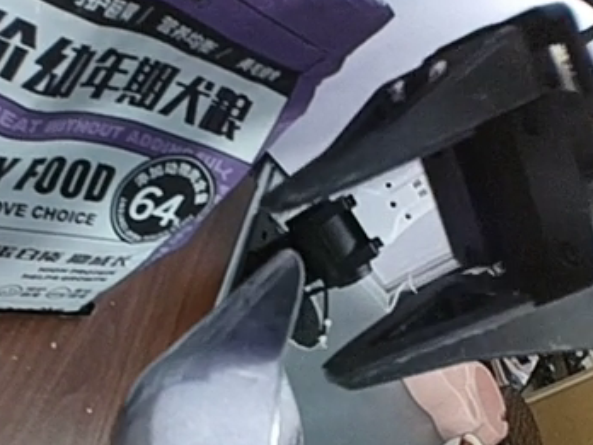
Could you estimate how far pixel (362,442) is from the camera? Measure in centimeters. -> 63.3 cm
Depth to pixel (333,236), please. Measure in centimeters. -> 54.3 cm
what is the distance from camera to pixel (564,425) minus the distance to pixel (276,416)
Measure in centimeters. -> 258.7 cm
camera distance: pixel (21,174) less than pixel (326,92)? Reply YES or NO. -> YES
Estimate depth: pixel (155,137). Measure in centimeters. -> 28.2 cm
